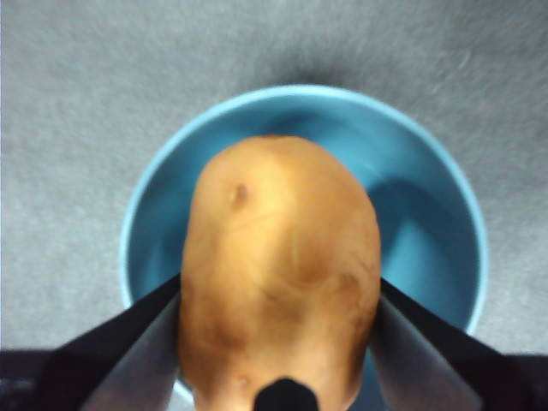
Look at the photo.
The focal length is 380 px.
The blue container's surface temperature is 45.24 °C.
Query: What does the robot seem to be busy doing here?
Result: moving an item into or out of a bowl
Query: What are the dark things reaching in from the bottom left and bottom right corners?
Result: gripper fingers
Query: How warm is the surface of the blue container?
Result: 45.24 °C
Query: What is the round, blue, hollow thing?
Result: a bowl
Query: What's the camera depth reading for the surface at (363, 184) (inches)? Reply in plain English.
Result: Roughly 6.7 inches from the viewpoint.
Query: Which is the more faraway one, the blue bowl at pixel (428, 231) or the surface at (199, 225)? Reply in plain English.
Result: I think the blue bowl at pixel (428, 231).
